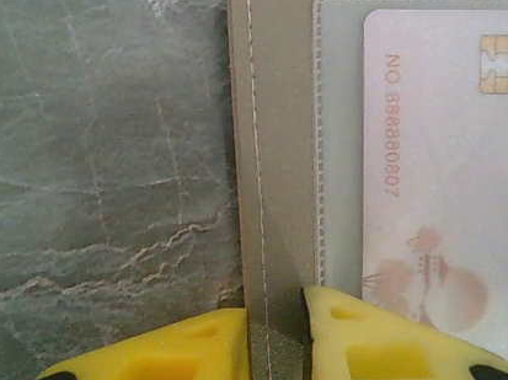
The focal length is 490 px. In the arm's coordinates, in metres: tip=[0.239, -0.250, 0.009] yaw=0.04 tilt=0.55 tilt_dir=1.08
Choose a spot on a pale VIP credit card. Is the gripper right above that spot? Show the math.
Pale VIP credit card: pixel (484, 103)
Where the gripper would land: (272, 315)
Gap right in the picture ≈ 0.042 m
Gap up in the picture ≈ 0.040 m
Picture right, in the arm's axes = (cos(yaw), sin(yaw)) = (cos(0.04), sin(0.04)) = (0.999, 0.040)
Picture up, in the arm's axes = (-sin(yaw), cos(yaw)) = (-0.040, 0.999)
Move = gap right * picture right + gap up * picture up = 0.042 * (0.999, 0.040) + 0.040 * (-0.040, 0.999) = (0.040, 0.042) m
Target = tip + move = (0.239, -0.250) + (0.040, 0.042) = (0.279, -0.208) m
Length of the move = sqrt(0.040^2 + 0.042^2) = 0.058 m
Lined up (within 0.02 m)? 0.058 >= 0.02, so no
